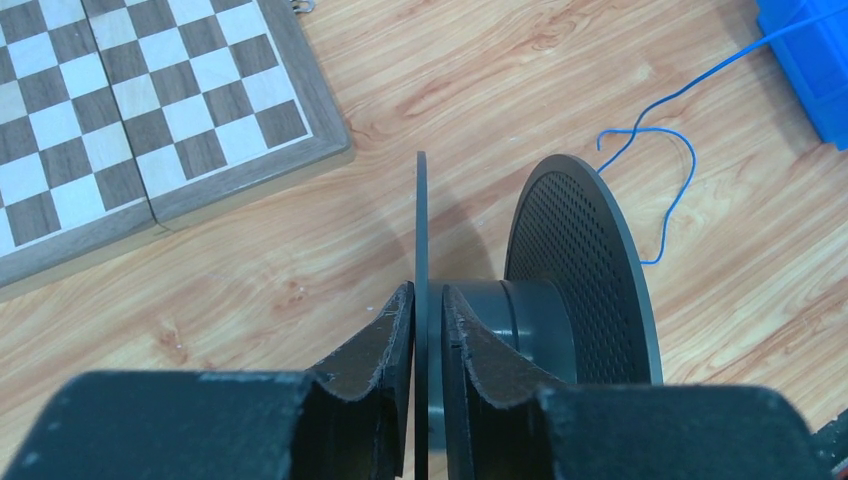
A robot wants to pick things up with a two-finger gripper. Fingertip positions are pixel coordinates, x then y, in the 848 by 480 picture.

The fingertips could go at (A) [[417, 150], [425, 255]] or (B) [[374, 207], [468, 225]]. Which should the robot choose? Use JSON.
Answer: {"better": "B", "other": "finger_hits_object"}

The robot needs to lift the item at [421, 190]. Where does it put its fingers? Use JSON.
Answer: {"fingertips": [[390, 201], [452, 202]]}

